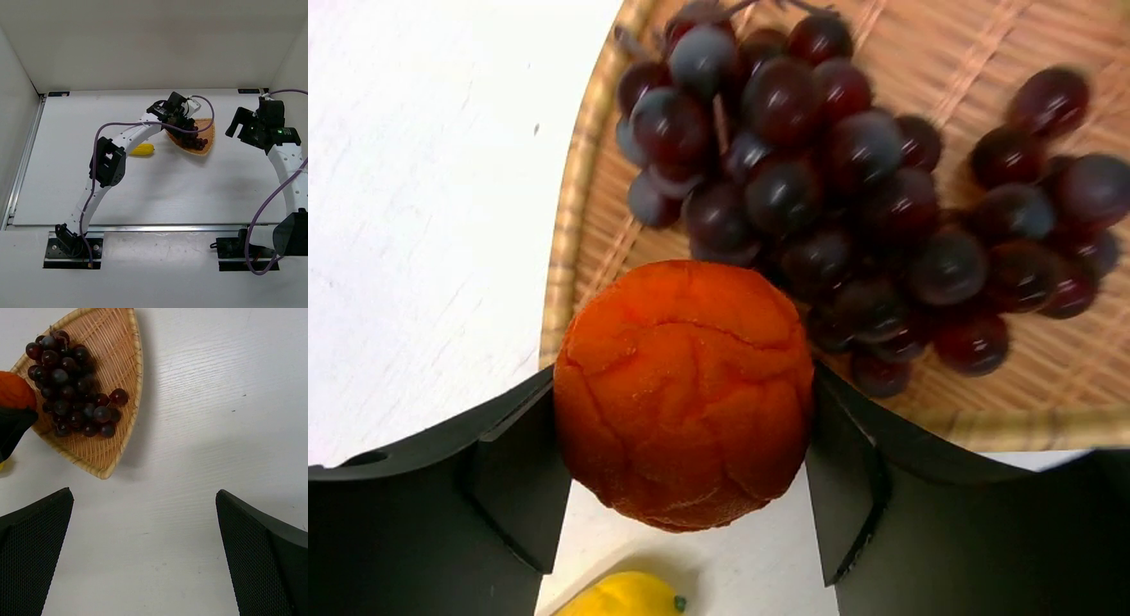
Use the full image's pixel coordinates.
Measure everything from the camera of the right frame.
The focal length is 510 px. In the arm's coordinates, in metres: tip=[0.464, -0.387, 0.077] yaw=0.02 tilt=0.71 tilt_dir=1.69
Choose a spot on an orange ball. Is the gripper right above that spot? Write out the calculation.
Orange ball: at (682, 392)
Where the gripper would land: (690, 369)
Error right in the picture ~ 0.004 m
Error up in the picture ~ 0.009 m (measured parallel to the ground, though from here the point appears below the landing spot)
Picture right, in the arm's axes = (cos(yaw), sin(yaw)) = (cos(0.02), sin(0.02)) = (1.000, 0.020)
Picture up, in the arm's axes = (-sin(yaw), cos(yaw)) = (-0.020, 1.000)
Move = error right * picture right + error up * picture up = 0.004 * (1.000, 0.020) + 0.009 * (-0.020, 1.000) = (0.004, 0.009) m
Target = tip + move = (0.464, -0.387) + (0.004, 0.009) = (0.468, -0.378) m
Distance to move = sqrt(0.004**2 + 0.009**2) = 0.010 m
Lined up (within 0.02 m)? 0.010 < 0.02, so yes
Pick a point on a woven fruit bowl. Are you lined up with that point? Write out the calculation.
Woven fruit bowl: at (571, 244)
Where the gripper would land: (690, 369)
Error right in the picture ~ -0.044 m
Error up in the picture ~ 0.036 m
Picture right, in the arm's axes = (cos(yaw), sin(yaw)) = (cos(0.02), sin(0.02)) = (1.000, 0.020)
Picture up, in the arm's axes = (-sin(yaw), cos(yaw)) = (-0.020, 1.000)
Move = error right * picture right + error up * picture up = -0.044 * (1.000, 0.020) + 0.036 * (-0.020, 1.000) = (-0.045, 0.035) m
Target = tip + move = (0.464, -0.387) + (-0.045, 0.035) = (0.419, -0.352) m
Distance to move = sqrt((-0.045)**2 + 0.035**2) = 0.057 m
Lined up (within 0.02 m)? 0.057 >= 0.02, so no
